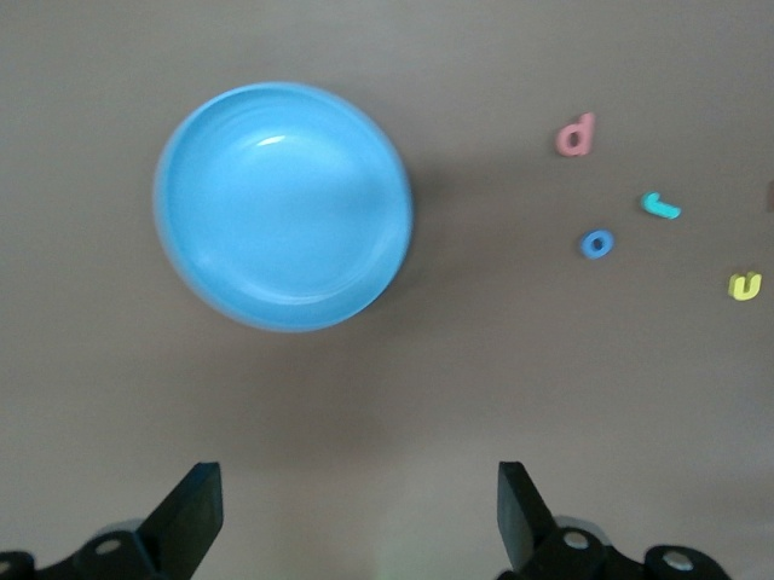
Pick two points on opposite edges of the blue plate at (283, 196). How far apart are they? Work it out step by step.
Physical size ≈ 19.7 cm
Opposite edges: (283, 83), (283, 330)
Size in pixels = 330 − 83 = 247 px
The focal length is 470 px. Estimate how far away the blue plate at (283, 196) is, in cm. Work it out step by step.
Depth = focal length × physical size ÷ size in pixels = 470 × 19.7 ÷ 247 = 37.5 cm
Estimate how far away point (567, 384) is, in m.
0.464
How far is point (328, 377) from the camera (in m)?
0.455
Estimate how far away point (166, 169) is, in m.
0.355
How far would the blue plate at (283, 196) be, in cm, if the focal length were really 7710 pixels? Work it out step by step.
Depth = focal length × physical size ÷ size in pixels = 7710 × 19.7 ÷ 247 = 614.9 cm
